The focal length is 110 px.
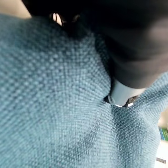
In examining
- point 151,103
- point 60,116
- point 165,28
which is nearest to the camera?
point 165,28

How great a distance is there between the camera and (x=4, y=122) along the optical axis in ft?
0.167

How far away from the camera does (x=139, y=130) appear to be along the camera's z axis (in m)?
0.090

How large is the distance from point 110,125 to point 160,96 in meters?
0.047

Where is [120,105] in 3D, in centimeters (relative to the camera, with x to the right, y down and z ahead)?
(2.8, 1.6, 8.3)

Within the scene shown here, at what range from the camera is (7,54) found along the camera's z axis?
0.161 feet

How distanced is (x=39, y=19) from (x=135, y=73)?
0.058 metres

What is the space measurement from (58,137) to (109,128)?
0.043 m

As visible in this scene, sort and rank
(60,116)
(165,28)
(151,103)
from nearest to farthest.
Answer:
(165,28) < (60,116) < (151,103)

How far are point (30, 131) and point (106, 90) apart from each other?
5.2cm

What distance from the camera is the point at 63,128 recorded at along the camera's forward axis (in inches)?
2.67

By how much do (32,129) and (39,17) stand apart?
0.194 feet

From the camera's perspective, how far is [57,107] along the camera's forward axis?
0.060 metres

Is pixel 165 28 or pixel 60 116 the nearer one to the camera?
pixel 165 28

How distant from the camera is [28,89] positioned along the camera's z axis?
0.052m

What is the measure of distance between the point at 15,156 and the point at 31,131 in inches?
0.70

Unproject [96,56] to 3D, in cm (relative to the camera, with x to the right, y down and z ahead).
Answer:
(0.7, -1.6, 6.2)

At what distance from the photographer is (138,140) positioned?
0.090 meters

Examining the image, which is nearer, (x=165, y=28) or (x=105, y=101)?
(x=165, y=28)

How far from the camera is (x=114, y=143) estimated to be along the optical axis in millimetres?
92

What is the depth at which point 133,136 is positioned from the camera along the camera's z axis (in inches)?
3.57

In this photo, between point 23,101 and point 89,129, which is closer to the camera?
point 23,101

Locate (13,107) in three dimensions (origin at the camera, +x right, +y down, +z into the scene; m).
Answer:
(-0.032, 0.011, 0.051)
